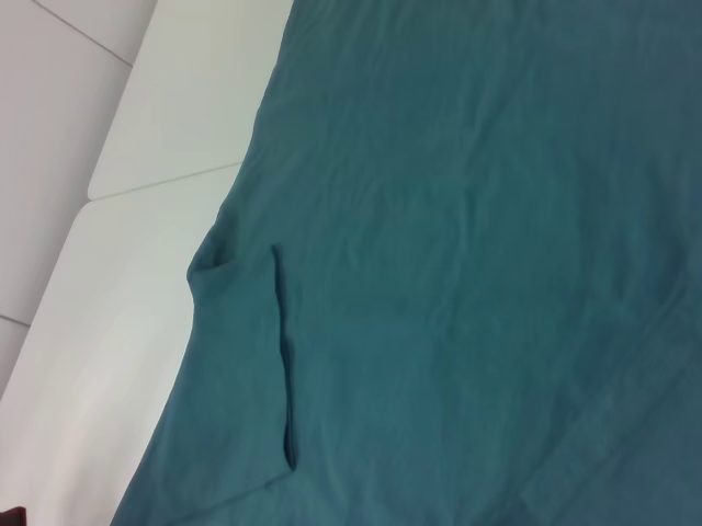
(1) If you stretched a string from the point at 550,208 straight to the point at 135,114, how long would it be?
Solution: 0.651 m
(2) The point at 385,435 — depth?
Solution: 0.384 m
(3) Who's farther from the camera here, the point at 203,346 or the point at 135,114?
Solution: The point at 135,114
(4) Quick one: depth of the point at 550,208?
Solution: 0.370 m
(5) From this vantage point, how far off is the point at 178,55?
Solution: 0.841 m
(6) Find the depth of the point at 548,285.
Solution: 0.351 m
